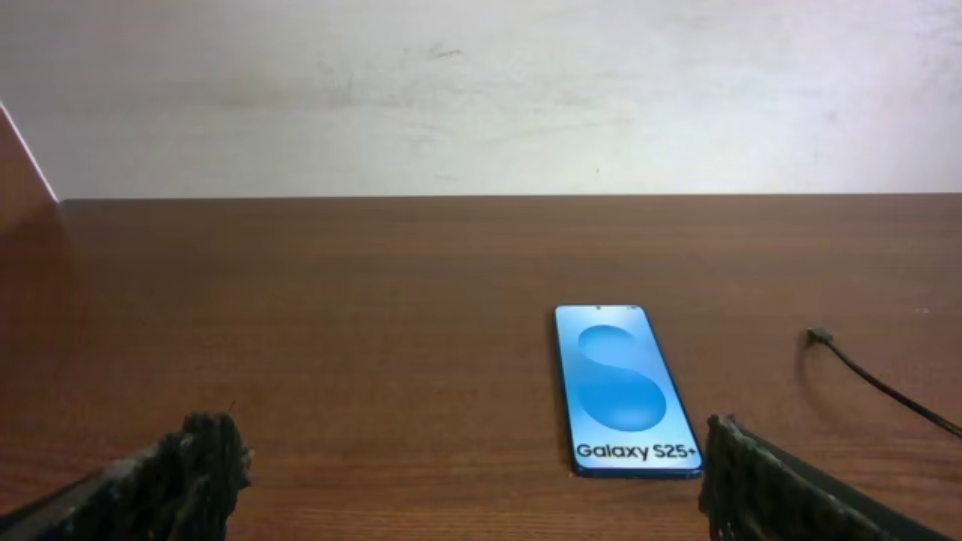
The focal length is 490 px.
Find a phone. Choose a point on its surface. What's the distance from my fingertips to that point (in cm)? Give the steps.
Where the fingertips would meet: pixel (476, 444), depth ≈ 9.5 cm
Phone: pixel (629, 427), depth ≈ 30.0 cm
Ahead = object depth - fingertip depth = 30.0 - 9.5 = 20.5 cm
Right of the fingertips ≈ 9.2 cm
Down from the fingertips ≈ 6.2 cm
Distance = sqrt(ahead^2 + right^2 + down^2) = sqrt(20.5^2 + 9.2^2 + 6.2^2) = 23.3 cm
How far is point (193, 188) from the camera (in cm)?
62.5
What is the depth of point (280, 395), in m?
0.337
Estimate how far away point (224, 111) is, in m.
0.575
